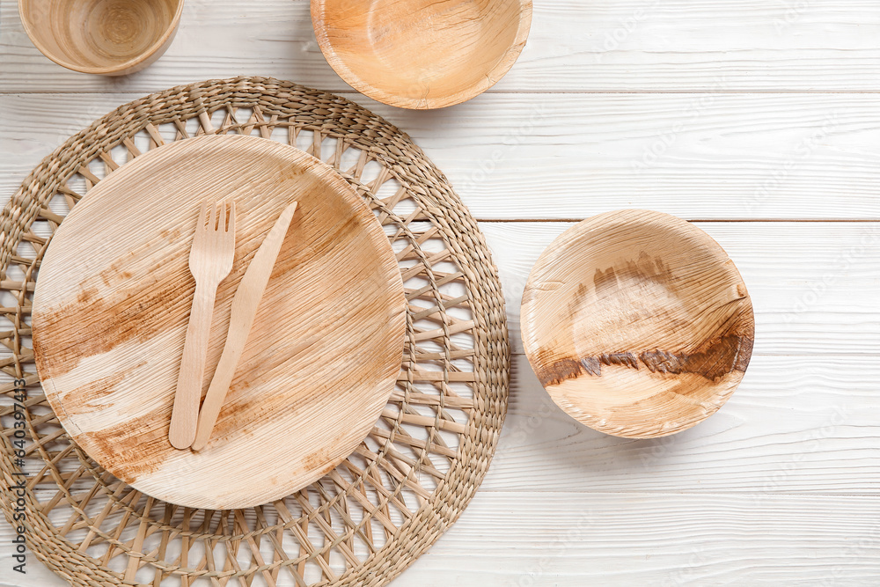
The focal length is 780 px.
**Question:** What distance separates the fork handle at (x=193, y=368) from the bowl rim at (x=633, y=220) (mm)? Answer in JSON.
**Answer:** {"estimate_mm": 295}

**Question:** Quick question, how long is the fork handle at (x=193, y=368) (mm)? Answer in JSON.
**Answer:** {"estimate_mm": 102}

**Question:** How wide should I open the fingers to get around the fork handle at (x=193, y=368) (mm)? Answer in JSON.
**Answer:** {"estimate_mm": 14}

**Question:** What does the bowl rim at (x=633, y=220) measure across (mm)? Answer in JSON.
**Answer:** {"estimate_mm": 147}

